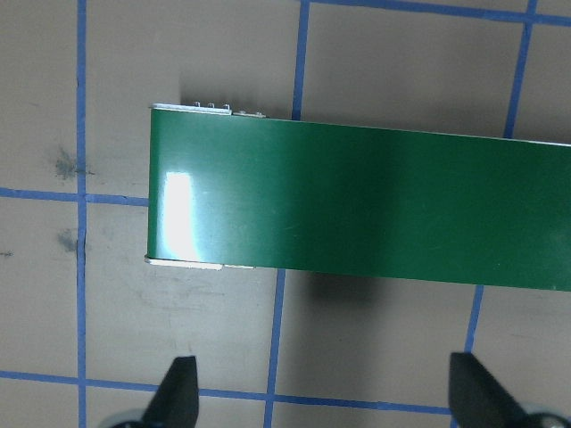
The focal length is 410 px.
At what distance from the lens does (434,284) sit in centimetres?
50.4

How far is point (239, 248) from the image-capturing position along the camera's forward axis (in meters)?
0.422

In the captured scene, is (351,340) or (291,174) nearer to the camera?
(291,174)

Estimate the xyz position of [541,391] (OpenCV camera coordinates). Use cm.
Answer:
(32.4, 23.3, 52.9)

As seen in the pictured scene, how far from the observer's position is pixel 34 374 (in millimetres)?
525

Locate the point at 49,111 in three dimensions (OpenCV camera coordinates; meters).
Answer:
(-0.274, -0.114, 0.467)

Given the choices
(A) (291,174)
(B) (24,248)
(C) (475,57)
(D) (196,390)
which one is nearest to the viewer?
(D) (196,390)

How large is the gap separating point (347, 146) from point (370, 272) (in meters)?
0.131

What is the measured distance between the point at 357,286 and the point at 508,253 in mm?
171

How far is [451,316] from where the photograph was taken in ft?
1.676

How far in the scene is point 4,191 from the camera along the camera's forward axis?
1.586 ft

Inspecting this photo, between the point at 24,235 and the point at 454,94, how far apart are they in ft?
1.737

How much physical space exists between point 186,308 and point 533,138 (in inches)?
18.05

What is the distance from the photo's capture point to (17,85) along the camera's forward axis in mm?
462

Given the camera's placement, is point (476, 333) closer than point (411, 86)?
No

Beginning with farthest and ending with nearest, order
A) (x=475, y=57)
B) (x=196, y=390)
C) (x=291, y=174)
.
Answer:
(x=475, y=57) → (x=291, y=174) → (x=196, y=390)

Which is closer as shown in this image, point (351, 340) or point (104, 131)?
point (104, 131)

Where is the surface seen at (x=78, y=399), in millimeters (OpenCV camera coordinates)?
(-274, 243, 531)

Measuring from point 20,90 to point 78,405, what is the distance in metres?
0.396

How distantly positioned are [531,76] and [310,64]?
249 millimetres

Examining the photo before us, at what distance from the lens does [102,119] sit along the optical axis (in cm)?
46.9

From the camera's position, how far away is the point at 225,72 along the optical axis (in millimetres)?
460

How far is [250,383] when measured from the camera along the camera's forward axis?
0.527 m
